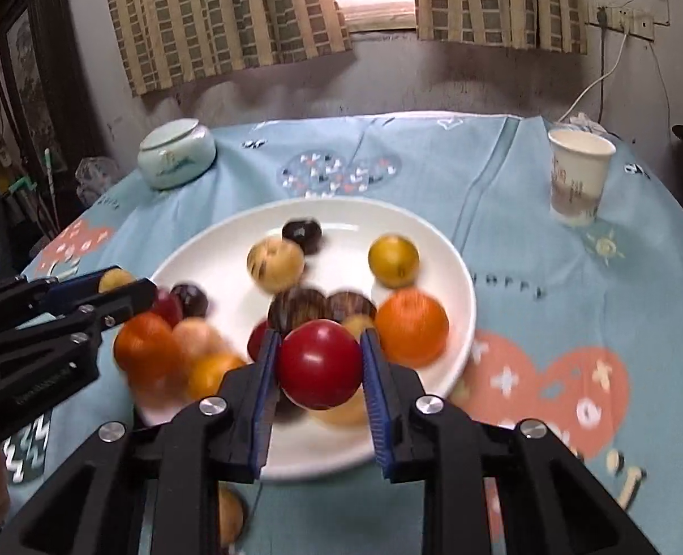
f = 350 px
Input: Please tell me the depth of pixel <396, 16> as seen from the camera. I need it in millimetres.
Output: 782 mm.
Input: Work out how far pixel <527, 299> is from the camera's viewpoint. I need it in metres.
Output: 0.242 m.
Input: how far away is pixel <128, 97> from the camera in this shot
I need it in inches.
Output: 45.2 in.
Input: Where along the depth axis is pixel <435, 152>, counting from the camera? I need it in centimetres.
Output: 43.3 cm.
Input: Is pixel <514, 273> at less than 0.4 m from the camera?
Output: Yes.
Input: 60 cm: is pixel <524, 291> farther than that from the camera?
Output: No.
